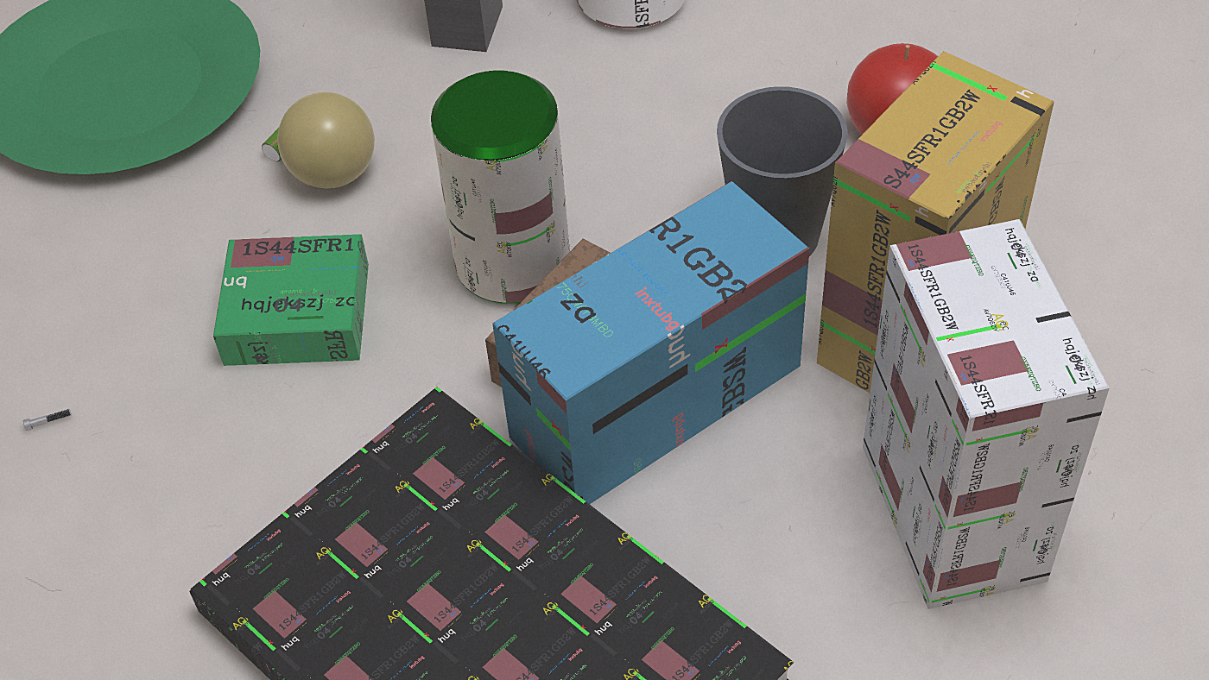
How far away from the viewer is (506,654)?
0.784m

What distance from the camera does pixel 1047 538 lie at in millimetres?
785

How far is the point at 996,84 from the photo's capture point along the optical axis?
2.683ft

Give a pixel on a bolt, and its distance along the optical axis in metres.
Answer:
(45, 418), 0.903 metres

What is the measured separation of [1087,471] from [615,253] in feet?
0.875

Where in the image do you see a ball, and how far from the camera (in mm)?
(325, 140), 966 mm

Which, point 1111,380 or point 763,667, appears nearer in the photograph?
point 763,667

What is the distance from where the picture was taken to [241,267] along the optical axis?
935 mm

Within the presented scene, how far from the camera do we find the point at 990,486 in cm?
73.7

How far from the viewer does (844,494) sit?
2.812ft

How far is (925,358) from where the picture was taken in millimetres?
734

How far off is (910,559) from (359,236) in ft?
1.161

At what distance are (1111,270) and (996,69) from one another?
17.3 centimetres

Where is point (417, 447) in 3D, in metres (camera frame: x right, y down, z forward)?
(-0.096, 0.055, 0.861)

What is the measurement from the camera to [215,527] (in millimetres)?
860

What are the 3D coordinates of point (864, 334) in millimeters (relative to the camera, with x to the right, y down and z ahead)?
(134, -3, 864)

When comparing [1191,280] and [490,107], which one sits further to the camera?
[1191,280]

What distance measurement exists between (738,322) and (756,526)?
0.104 meters

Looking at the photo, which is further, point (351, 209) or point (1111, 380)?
point (351, 209)
